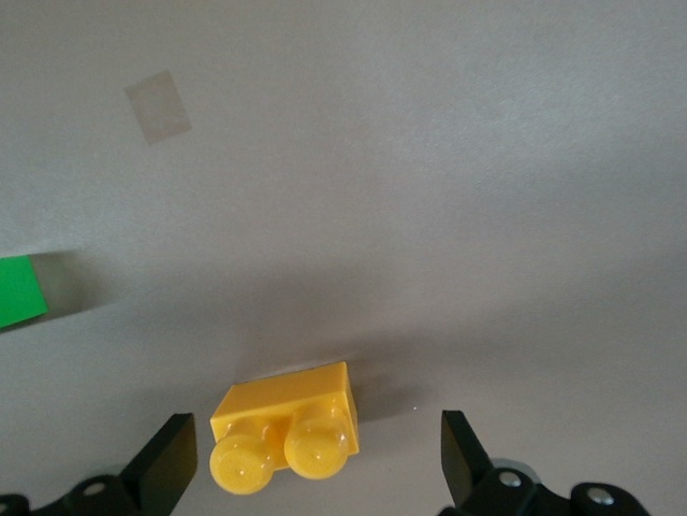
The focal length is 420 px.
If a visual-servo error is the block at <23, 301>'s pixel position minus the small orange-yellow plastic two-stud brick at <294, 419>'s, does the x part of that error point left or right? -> Left
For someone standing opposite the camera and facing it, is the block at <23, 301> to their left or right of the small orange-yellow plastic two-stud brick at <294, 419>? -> Right
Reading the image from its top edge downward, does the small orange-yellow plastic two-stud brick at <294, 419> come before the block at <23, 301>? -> No
